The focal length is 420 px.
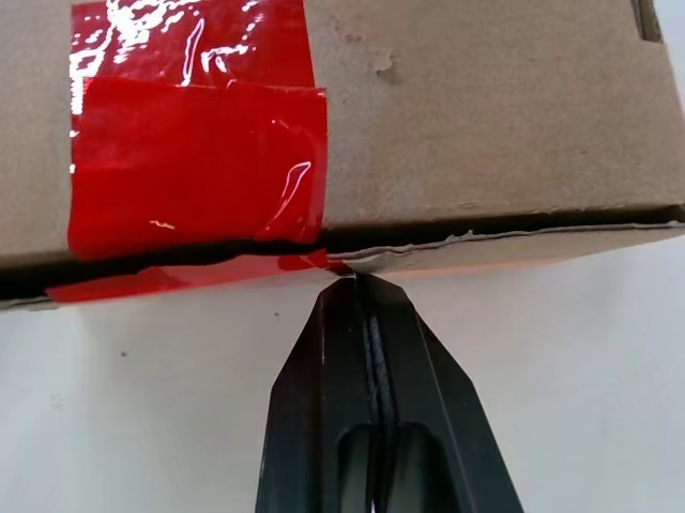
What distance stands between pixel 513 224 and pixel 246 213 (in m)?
0.043

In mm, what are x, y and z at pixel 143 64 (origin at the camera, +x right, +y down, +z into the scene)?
(-29, -29, 63)

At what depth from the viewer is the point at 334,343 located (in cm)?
6.7

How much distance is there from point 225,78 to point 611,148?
0.062 m

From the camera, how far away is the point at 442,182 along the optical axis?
66mm

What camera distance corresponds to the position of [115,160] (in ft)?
0.197

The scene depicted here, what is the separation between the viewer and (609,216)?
69mm

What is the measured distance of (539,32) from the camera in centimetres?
7.0

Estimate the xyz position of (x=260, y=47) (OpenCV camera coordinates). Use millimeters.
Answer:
(-12, -33, 66)

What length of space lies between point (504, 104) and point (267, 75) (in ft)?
0.125

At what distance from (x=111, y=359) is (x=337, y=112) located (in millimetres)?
102

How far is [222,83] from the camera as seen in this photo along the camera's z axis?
0.064m

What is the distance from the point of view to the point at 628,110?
0.227 feet

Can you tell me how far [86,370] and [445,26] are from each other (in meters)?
0.129

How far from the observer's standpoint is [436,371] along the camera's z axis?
6.4 centimetres

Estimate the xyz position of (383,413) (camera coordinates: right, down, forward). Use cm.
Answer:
(0.7, 2.3, 6.1)

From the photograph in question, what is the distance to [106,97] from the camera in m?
0.062
